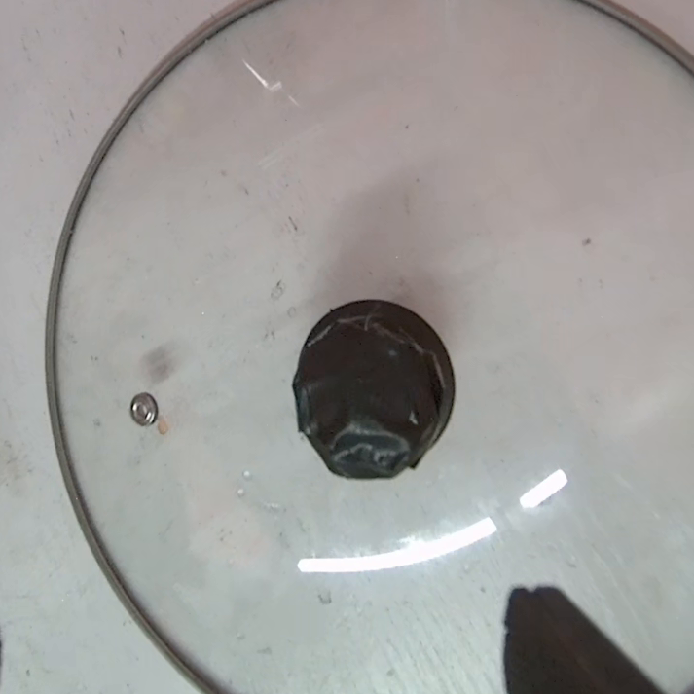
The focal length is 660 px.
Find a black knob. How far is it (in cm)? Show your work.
Location: (375, 383)
Edge pixels: (293, 389), (453, 389)
Size in the image = 453 - 293 = 160 px
Actual size ≈ 4.1 cm
Distance = focal length · actual size / size in the image = 660 · 4.1 / 160 = 16.9 cm
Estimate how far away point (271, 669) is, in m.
0.23
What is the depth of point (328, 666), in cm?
22.0
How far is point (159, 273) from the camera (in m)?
0.24
